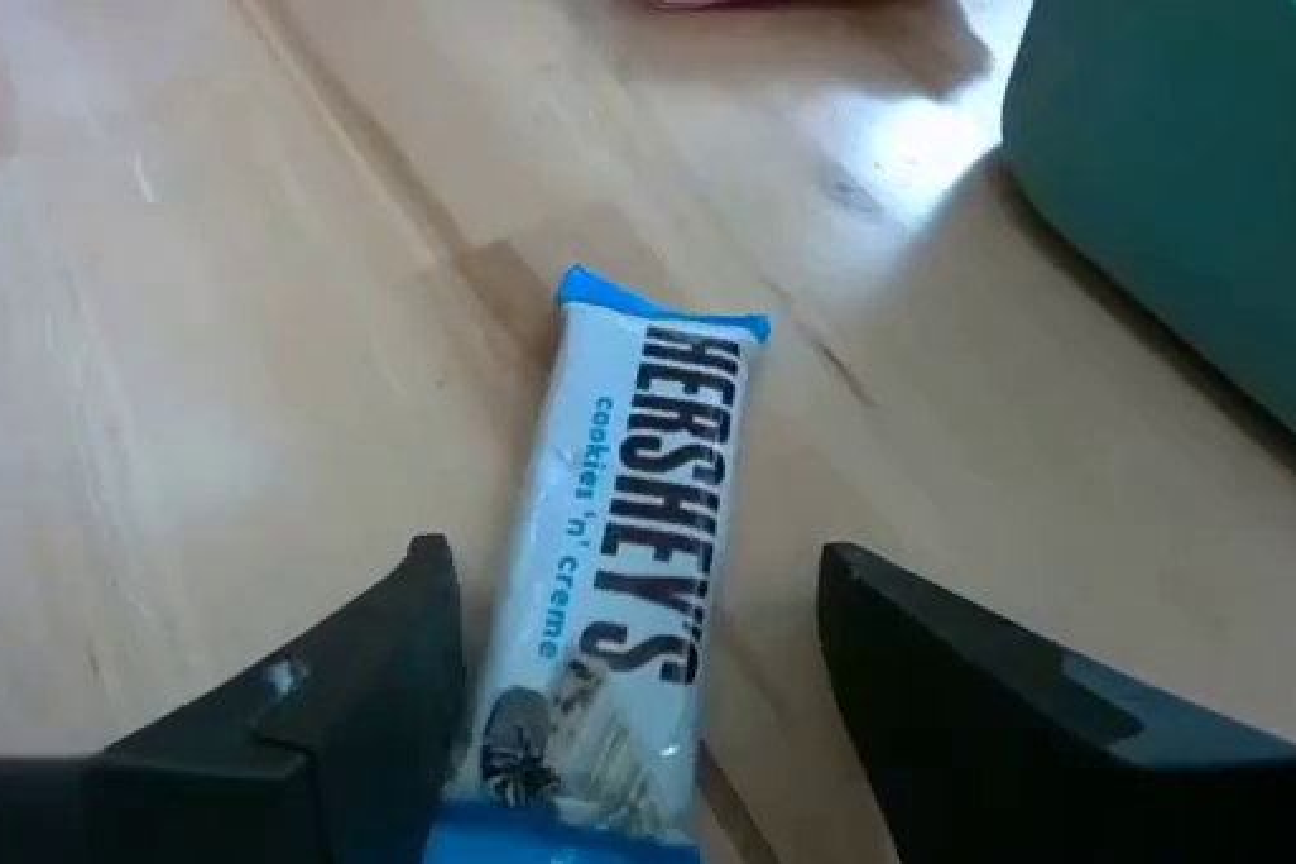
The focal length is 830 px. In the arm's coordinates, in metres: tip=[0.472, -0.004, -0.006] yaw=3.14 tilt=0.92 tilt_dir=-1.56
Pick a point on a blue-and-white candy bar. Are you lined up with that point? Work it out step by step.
Blue-and-white candy bar: pixel (627, 569)
Spot straight below the gripper: (664, 586)
Gap right in the picture ≈ -0.005 m
Gap up in the picture ≈ -0.001 m
Picture right, in the arm's axes = (cos(yaw), sin(yaw)) = (cos(3.14), sin(3.14)) = (-1.000, 0.002)
Picture up, in the arm's axes = (-sin(yaw), cos(yaw)) = (-0.002, -1.000)
Move = gap right × picture right + gap up × picture up = -0.005 × (-1.000, 0.002) + (-0.001) × (-0.002, -1.000) = (0.005, 0.001) m
Target = tip + move = (0.472, -0.004) + (0.005, 0.001) = (0.477, -0.003) m
Length of the move = √(0.005² + 0.001²) = 0.005 m
Lined up (within 0.02 m)? 0.005 < 0.02, so yes
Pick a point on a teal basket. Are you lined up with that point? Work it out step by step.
Teal basket: pixel (1221, 200)
Spot straight below the gripper: (664, 586)
Gap right in the picture ≈ 0.078 m
Gap up in the picture ≈ 0.047 m
Picture right, in the arm's axes = (cos(yaw), sin(yaw)) = (cos(3.14), sin(3.14)) = (-1.000, 0.002)
Picture up, in the arm's axes = (-sin(yaw), cos(yaw)) = (-0.002, -1.000)
Move = gap right × picture right + gap up × picture up = 0.078 × (-1.000, 0.002) + 0.047 × (-0.002, -1.000) = (-0.078, -0.047) m
Target = tip + move = (0.472, -0.004) + (-0.078, -0.047) = (0.394, -0.051) m
Length of the move = √((-0.078)² + (-0.047)²) = 0.091 m
Lined up (within 0.02 m)? 0.091 ≥ 0.02, so no
